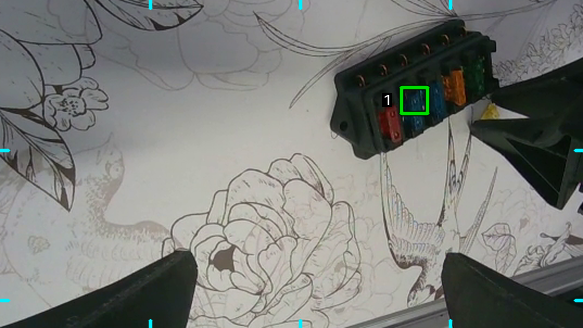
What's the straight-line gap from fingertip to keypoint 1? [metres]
0.116 meters
